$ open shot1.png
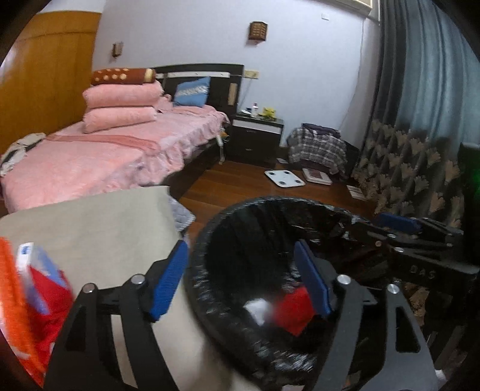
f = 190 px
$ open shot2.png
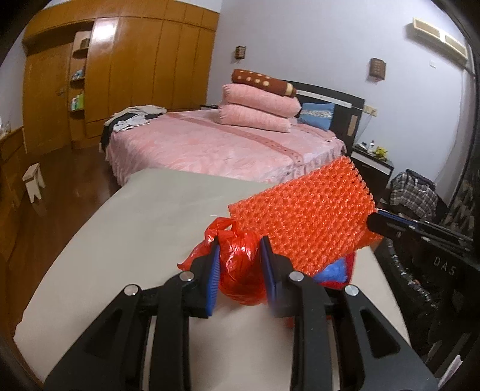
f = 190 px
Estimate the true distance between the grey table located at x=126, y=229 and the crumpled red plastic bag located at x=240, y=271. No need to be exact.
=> 0.26 meters
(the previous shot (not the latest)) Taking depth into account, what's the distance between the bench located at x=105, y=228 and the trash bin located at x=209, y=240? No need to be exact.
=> 0.19 meters
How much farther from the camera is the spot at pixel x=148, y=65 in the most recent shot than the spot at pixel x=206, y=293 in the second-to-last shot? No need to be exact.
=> 1.94 meters
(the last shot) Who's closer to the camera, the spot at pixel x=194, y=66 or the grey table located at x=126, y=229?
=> The grey table located at x=126, y=229
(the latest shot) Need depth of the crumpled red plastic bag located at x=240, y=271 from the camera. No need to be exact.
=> 0.11 meters
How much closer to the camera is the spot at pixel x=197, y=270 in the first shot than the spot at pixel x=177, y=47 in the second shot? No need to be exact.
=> 2.06 meters
